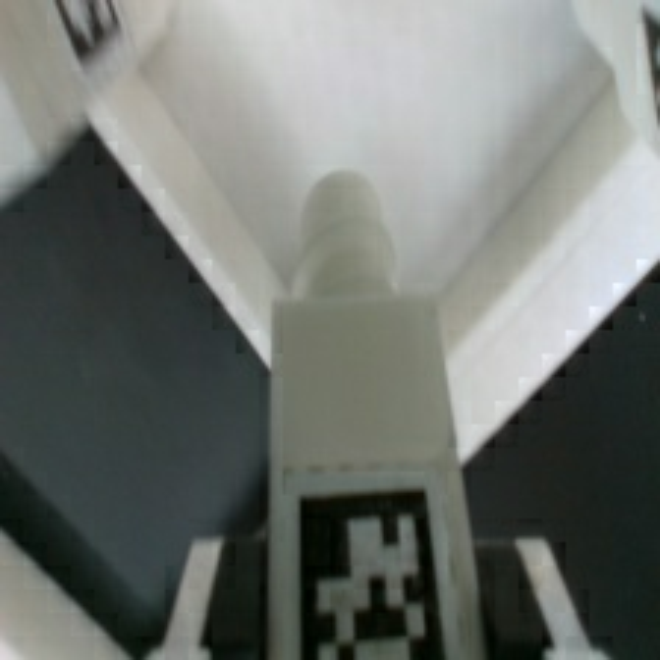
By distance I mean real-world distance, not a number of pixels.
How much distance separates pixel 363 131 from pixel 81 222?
0.122 metres

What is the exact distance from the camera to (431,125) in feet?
0.566

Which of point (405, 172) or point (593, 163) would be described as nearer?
point (593, 163)

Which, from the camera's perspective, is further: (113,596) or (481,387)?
(113,596)

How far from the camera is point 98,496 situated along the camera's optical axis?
0.819 feet

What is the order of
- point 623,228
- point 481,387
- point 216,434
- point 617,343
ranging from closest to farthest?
point 623,228 → point 481,387 → point 617,343 → point 216,434

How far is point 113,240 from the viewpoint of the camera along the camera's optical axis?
0.657ft

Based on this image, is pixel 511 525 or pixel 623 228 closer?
pixel 623 228

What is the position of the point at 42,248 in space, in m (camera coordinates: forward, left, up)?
(0.204, 0.128, 0.019)

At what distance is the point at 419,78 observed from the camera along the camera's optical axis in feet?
0.550

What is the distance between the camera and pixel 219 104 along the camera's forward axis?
6.89 inches

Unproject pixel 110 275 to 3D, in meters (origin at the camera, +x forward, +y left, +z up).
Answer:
(0.206, 0.099, 0.012)

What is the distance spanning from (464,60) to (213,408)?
142 mm

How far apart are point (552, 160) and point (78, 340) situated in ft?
0.684

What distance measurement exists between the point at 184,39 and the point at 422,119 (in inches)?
3.47

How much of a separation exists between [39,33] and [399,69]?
0.369 ft

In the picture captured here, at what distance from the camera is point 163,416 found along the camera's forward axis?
0.752 ft

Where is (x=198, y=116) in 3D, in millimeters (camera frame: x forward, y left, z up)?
(177, 51, 44)

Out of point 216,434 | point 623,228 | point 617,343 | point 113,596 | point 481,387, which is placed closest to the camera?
point 623,228

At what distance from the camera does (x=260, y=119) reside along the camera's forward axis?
0.176 m

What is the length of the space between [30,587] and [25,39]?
244mm

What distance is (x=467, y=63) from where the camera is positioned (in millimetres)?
165

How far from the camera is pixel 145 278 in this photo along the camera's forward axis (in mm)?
205
